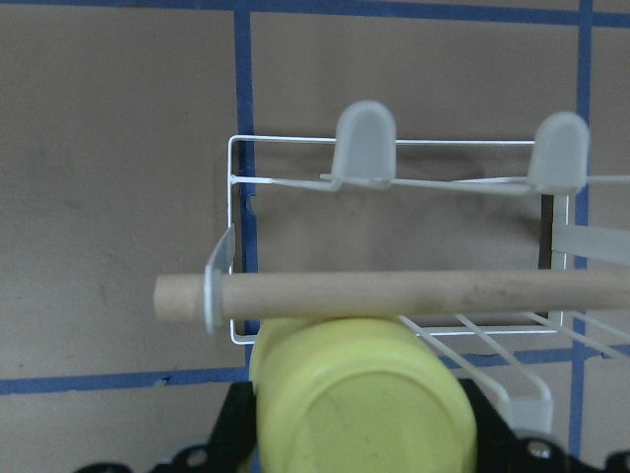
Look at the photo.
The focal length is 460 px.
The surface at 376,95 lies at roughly 0.30 m from the camera.
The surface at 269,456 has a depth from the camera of 0.12 m.
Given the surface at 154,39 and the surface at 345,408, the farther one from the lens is the surface at 154,39.
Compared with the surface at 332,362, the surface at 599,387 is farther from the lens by 0.22 m.
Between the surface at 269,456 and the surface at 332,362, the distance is 0.03 m.
